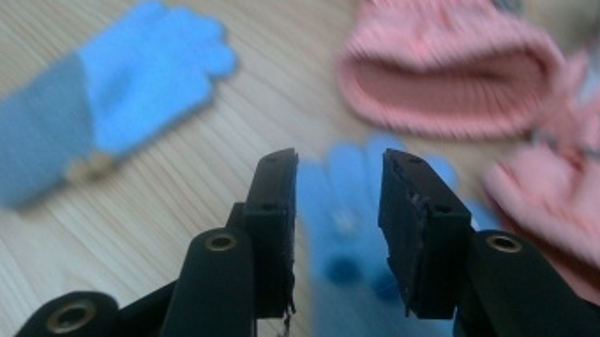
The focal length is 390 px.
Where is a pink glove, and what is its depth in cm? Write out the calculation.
Location: (450, 67)
Opposite edges: (356, 28), (559, 72)
Size in pixels = √((559 − 356)² + (72 − 28)²) = 208 px
Actual size ≈ 8.8 cm
Depth = focal length × actual size ÷ size in pixels = 390 × 8.8 ÷ 208 = 16.5 cm
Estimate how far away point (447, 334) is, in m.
0.132
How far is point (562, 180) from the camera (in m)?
0.134
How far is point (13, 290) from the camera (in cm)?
15.1
